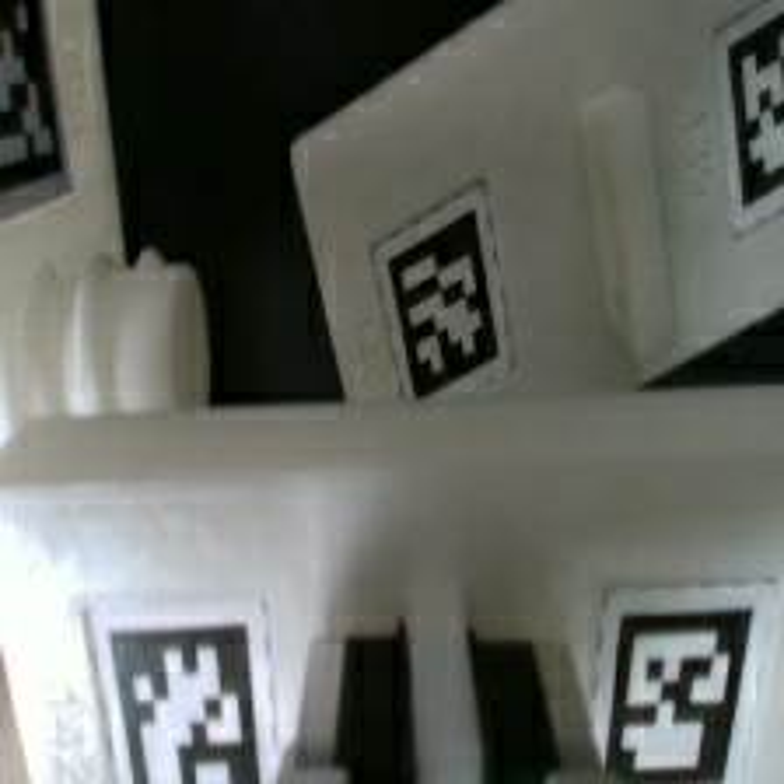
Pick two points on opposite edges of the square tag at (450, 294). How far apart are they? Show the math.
True span ≈ 2.5 cm
Opposite edges: (386, 306), (499, 285)
Span in pixels = √((499 - 386)² + (306 - 285)²) = 115 px
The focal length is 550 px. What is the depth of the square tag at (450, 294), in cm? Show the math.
Depth = focal length × true span / span in pixels = 550 × 2.5 / 115 = 12.0 cm
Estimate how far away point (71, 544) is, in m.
0.072
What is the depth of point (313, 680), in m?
0.072
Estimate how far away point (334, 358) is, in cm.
13.8
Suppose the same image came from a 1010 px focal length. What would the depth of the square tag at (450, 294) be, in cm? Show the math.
Depth = focal length × true span / span in pixels = 1010 × 2.5 / 115 = 22.0 cm
